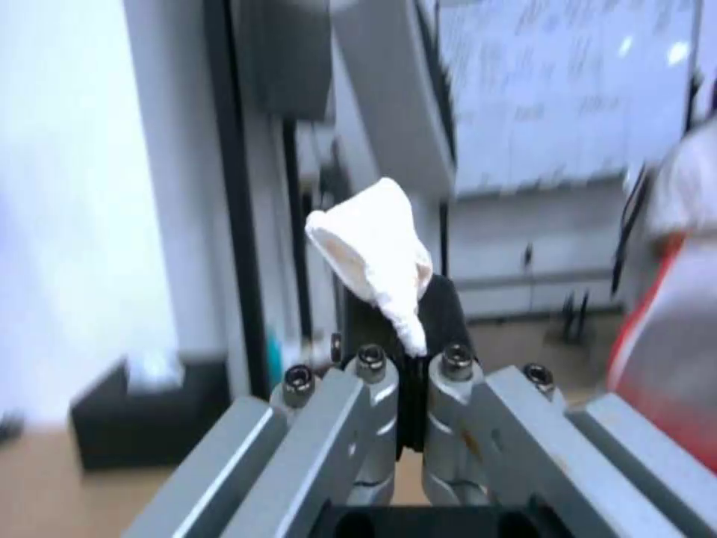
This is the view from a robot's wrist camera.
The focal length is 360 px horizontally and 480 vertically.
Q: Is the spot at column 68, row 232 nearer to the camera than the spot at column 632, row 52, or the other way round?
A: the spot at column 68, row 232
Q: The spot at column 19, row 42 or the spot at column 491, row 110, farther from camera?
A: the spot at column 491, row 110
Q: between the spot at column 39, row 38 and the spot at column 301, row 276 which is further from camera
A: the spot at column 301, row 276
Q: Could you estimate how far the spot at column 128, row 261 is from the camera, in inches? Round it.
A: 26 inches
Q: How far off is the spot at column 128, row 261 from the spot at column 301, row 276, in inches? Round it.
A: 30 inches
